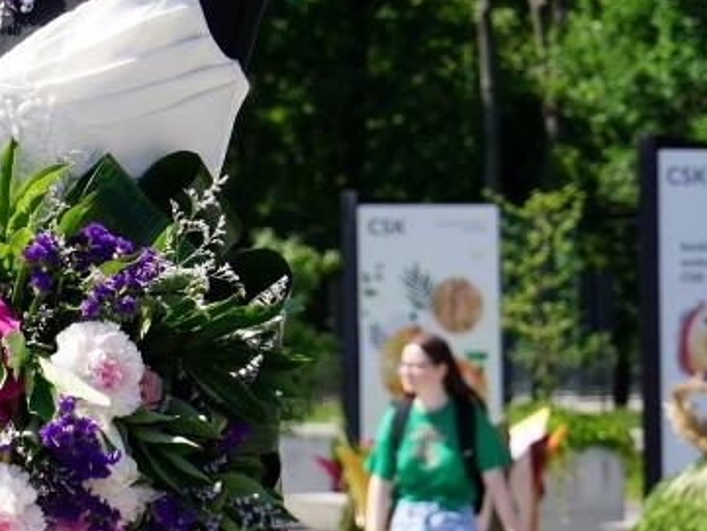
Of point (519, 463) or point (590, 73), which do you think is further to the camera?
point (590, 73)

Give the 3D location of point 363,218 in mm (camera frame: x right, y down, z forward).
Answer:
(66, -321, 16089)

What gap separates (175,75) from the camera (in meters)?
3.39

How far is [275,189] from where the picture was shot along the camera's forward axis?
1374 inches

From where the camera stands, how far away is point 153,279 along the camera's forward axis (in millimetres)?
3075

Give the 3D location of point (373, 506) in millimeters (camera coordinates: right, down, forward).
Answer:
(74, 916, 8957)

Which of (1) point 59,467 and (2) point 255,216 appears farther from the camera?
(2) point 255,216

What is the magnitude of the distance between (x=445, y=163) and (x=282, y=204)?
2483 mm

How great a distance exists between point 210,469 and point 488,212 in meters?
13.0

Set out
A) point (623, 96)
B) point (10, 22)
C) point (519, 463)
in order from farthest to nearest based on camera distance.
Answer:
1. point (623, 96)
2. point (519, 463)
3. point (10, 22)

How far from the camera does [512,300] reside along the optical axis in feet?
70.5

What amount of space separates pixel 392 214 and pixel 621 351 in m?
24.9

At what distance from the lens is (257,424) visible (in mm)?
3200

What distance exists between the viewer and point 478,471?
8.88m

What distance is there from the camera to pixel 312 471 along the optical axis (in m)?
28.3

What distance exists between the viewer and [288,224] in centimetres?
3508

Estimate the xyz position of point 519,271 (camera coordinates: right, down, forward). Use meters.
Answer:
(1.54, 0.05, 21.84)

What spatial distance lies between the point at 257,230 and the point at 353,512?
21.1 metres

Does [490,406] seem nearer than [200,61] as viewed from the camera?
No

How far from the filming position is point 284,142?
35084mm

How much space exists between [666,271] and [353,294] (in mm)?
4607

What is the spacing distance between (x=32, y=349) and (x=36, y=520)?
0.83 ft

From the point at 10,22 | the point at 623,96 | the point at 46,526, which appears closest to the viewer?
the point at 46,526
